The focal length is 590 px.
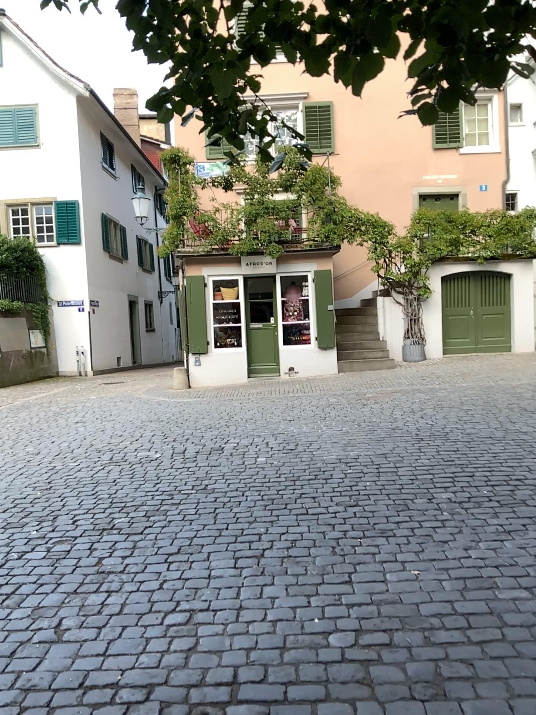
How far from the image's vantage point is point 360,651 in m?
2.65

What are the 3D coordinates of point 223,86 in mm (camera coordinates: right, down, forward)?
(-172, -1011, 2232)

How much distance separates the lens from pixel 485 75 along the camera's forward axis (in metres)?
2.38

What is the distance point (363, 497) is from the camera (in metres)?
4.69

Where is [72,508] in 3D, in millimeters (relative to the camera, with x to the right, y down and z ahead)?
(-1618, 1259, 4883)

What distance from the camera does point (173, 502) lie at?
4891mm

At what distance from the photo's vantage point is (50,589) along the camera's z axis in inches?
135

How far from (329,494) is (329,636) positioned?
2.06 metres

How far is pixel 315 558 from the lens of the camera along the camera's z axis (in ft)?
11.9

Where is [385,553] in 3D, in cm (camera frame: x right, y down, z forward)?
(71, 121, 365)

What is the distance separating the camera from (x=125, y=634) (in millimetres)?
2889

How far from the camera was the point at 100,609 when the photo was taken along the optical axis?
315cm

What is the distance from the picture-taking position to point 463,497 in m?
4.49

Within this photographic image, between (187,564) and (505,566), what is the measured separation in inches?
73.6

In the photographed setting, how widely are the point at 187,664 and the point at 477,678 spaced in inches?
48.2
